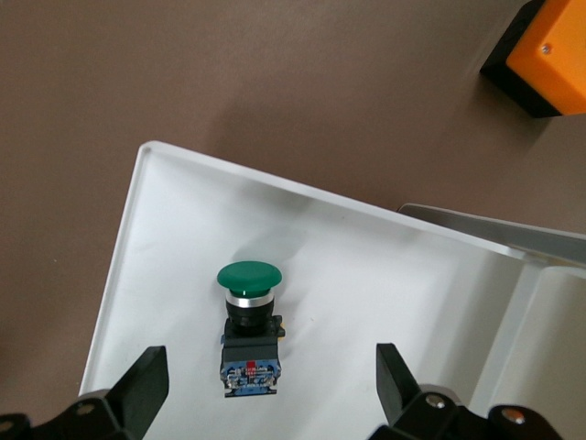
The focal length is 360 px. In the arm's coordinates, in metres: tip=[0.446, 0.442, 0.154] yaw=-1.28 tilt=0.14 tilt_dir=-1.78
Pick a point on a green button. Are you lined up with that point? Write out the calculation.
Green button: at (247, 279)
Spot straight below the gripper: (265, 305)
Error right in the image ≈ -0.010 m
Error up in the image ≈ 0.016 m
Image right, in the arm's axes = (cos(yaw), sin(yaw)) = (cos(-1.28), sin(-1.28)) = (0.287, -0.958)
Image up, in the arm's axes = (-sin(yaw), cos(yaw)) = (0.958, 0.287)
Move = error right × image right + error up × image up = -0.010 × (0.287, -0.958) + 0.016 × (0.958, 0.287) = (0.012, 0.014) m
Target = tip + move = (0.446, 0.442) + (0.012, 0.014) = (0.458, 0.456) m
Length of the move = √(0.012² + 0.014²) = 0.018 m
Lined up (within 0.02 m)? 0.018 < 0.02, so yes
